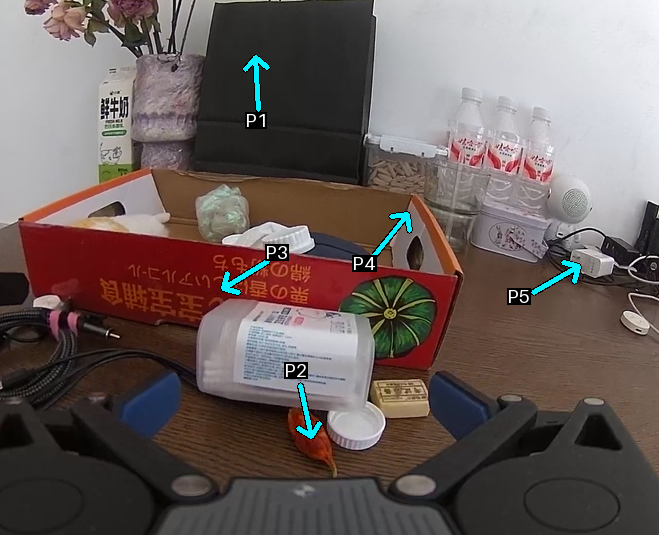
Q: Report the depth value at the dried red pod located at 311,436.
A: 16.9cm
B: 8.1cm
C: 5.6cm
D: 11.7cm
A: A: 16.9cm
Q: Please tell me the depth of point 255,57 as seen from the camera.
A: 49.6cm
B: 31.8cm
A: A: 49.6cm
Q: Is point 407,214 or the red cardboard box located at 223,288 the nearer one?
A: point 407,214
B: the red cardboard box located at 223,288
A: B: the red cardboard box located at 223,288
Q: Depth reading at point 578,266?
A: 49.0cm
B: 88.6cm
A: A: 49.0cm
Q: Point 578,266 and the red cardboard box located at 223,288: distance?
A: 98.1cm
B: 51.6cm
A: B: 51.6cm
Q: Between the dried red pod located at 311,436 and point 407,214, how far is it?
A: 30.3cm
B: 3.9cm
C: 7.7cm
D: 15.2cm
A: A: 30.3cm
